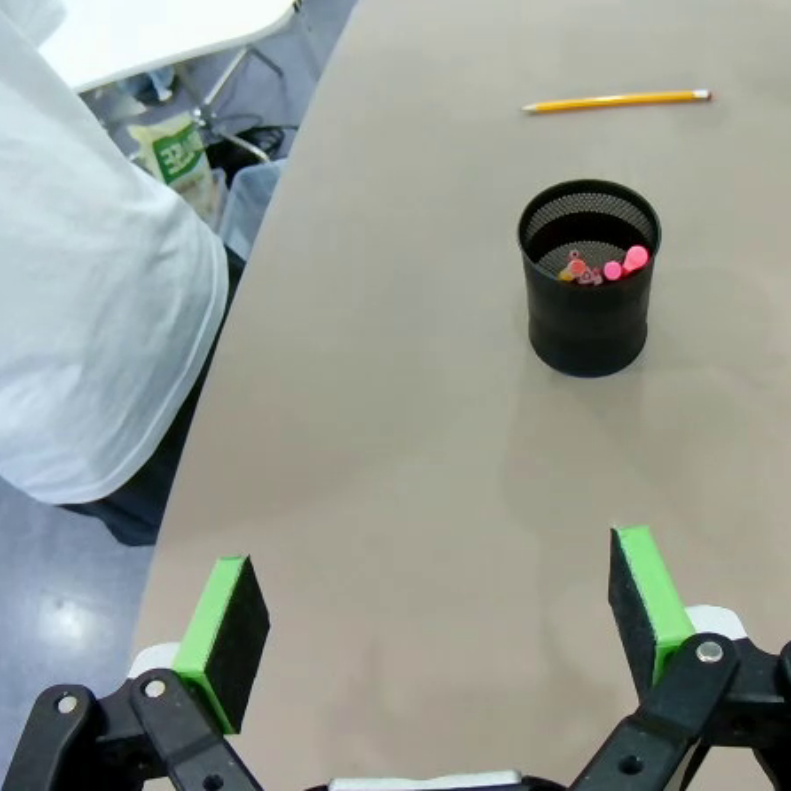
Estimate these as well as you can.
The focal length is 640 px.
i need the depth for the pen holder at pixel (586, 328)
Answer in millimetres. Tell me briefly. In this image, the depth of the pen holder at pixel (586, 328) is roughly 371 mm.
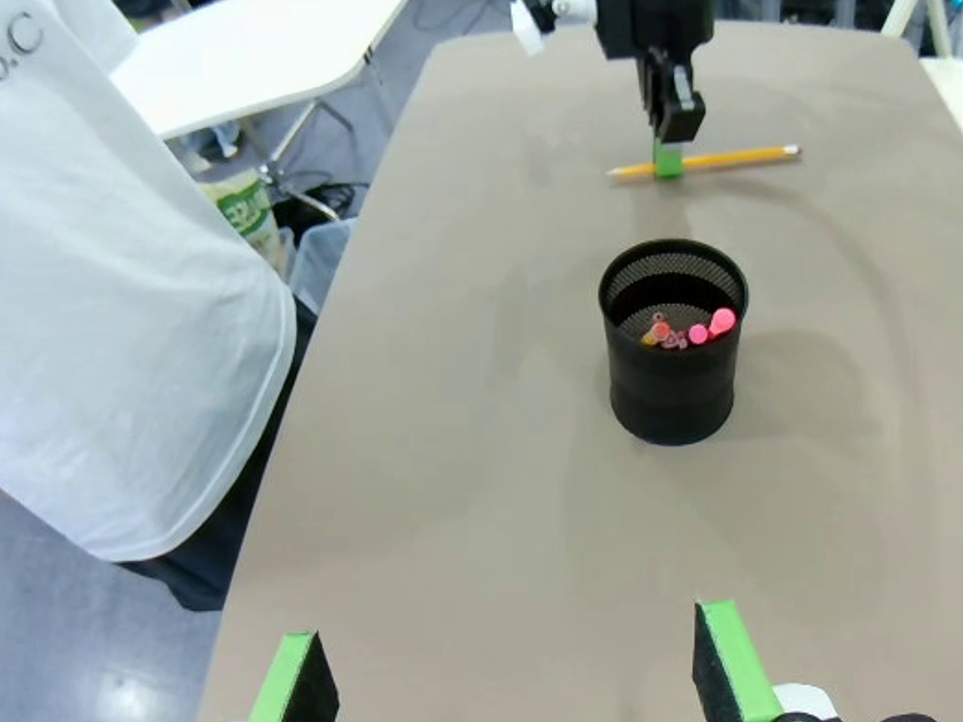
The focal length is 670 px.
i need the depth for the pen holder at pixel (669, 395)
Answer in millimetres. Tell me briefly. In this image, the depth of the pen holder at pixel (669, 395) is roughly 371 mm.
